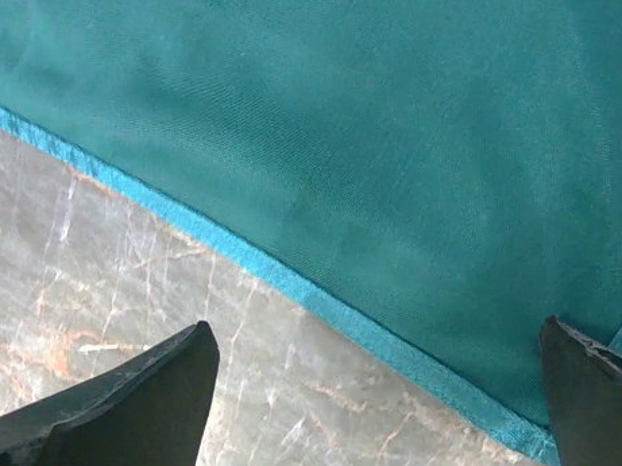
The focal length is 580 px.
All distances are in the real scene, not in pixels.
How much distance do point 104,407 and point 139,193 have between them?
11.8 centimetres

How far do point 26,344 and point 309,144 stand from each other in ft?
0.466

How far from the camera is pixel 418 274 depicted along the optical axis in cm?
16.0

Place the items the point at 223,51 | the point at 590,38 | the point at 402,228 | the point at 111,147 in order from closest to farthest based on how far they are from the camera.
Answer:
the point at 590,38, the point at 402,228, the point at 223,51, the point at 111,147

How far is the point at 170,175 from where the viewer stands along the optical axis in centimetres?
19.6

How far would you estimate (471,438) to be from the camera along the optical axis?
0.158 meters

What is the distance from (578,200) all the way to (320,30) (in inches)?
3.33

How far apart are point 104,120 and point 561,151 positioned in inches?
5.78

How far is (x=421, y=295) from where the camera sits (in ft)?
0.527

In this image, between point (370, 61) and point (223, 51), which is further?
point (223, 51)

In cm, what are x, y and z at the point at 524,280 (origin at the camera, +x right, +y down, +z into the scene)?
(5.6, 1.3, 14.7)

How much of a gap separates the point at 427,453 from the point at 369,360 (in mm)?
32

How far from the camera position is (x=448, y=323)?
0.517 feet

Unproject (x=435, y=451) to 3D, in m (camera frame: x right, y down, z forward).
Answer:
(0.036, 0.064, 0.163)

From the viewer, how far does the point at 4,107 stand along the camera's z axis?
0.226 metres

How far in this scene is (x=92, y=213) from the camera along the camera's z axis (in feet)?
0.699

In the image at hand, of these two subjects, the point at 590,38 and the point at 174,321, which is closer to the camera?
the point at 590,38

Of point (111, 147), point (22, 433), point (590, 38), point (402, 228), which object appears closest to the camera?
point (22, 433)

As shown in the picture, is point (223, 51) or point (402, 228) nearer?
point (402, 228)

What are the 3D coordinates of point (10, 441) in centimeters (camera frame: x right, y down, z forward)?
(-3.9, 2.7, 7.9)

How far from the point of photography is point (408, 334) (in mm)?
163

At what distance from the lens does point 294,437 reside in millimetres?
184
